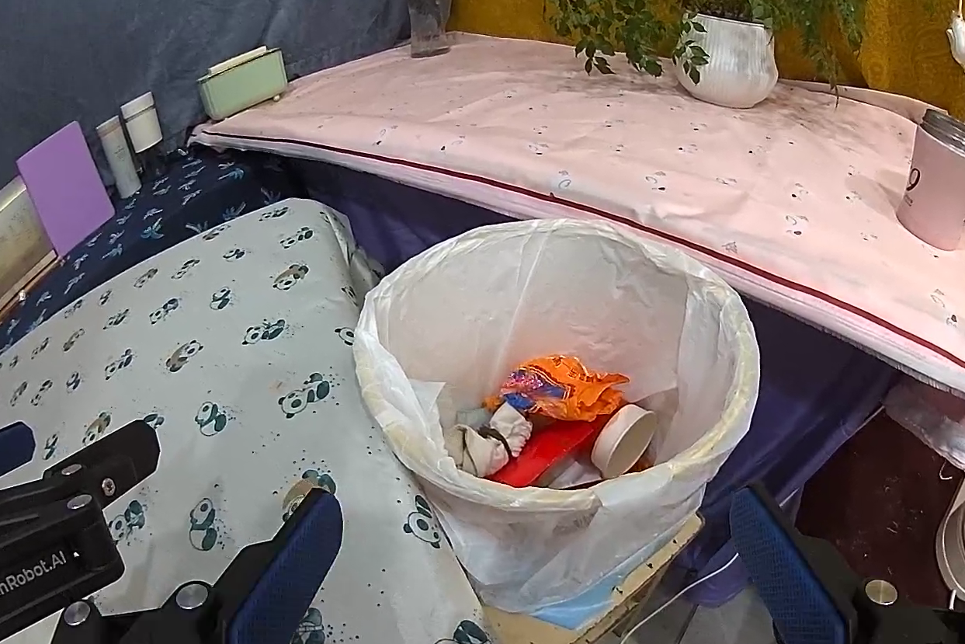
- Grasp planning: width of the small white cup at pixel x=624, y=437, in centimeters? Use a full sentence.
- A grasp on the small white cup at pixel x=624, y=437 requires a jaw opening of about 6.7 centimeters.
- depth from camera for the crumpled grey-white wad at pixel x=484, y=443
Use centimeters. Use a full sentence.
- Relative to the camera, the crumpled grey-white wad at pixel x=484, y=443 sits at a depth of 36.7 centimeters.
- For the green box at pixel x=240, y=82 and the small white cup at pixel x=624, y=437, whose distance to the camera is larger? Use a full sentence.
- Comparing how far the green box at pixel x=240, y=82 and the small white cup at pixel x=624, y=437 are from the camera, the farther is the green box.
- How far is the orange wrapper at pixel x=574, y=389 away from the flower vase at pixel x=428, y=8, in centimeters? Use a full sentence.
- The flower vase at pixel x=428, y=8 lies at a distance from the orange wrapper at pixel x=574, y=389 of about 103.8 centimeters.
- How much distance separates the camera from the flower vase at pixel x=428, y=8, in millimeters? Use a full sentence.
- In camera coordinates, the flower vase at pixel x=428, y=8 has a depth of 905 millimeters.
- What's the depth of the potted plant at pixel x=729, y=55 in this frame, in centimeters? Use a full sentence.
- The camera is separated from the potted plant at pixel x=729, y=55 by 52.8 centimeters.
